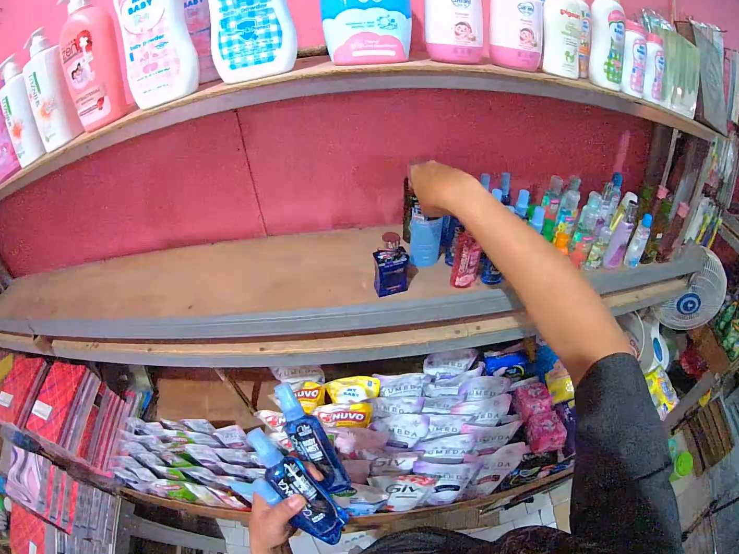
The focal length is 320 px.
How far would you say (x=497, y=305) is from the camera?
41.3 centimetres

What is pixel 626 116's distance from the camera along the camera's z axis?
517 millimetres

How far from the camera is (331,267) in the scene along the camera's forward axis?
21.53 inches

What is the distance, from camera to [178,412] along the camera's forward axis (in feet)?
2.564

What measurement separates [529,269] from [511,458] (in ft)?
1.530

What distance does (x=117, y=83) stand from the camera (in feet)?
0.800

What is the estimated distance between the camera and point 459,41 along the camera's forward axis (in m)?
0.256

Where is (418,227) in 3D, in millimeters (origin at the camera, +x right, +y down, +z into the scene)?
(83, -82, 527)

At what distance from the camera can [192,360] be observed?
44.8 centimetres

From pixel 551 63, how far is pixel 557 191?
33.8 centimetres

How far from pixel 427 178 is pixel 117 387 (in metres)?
1.103

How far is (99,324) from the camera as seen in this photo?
36.1 cm

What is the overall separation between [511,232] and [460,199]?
0.071 metres

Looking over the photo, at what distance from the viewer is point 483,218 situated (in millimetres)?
329

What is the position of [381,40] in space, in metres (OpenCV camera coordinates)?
(0.015, -0.235, 0.255)

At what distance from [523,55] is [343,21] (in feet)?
0.659

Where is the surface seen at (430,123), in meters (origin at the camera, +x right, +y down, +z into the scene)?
(0.120, -0.292, 0.552)
